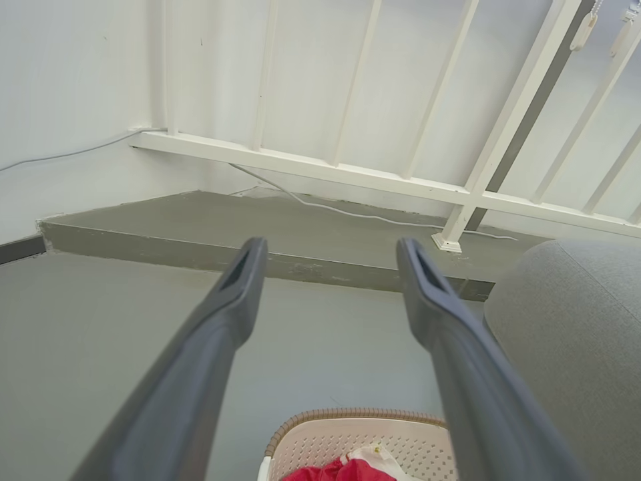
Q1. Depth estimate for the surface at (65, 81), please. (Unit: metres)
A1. approx. 0.549 m

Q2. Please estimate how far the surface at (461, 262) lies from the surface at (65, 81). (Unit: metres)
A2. approx. 0.970 m

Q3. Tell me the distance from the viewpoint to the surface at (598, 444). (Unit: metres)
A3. approx. 0.418 m

